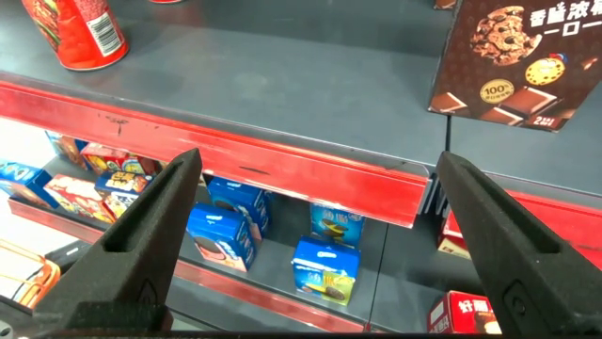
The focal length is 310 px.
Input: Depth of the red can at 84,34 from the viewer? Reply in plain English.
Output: It's about 284 mm away.
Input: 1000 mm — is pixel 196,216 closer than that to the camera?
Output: Yes
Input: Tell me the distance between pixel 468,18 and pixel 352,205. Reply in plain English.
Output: Looks like 139 mm.
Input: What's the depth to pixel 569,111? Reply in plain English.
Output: 194 mm from the camera.
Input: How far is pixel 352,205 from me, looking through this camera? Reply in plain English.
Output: 225 mm or so.
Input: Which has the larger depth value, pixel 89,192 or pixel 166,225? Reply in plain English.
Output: Pixel 89,192 is more distant.
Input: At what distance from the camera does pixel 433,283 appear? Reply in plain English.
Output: Pixel 433,283 sits about 533 mm away.
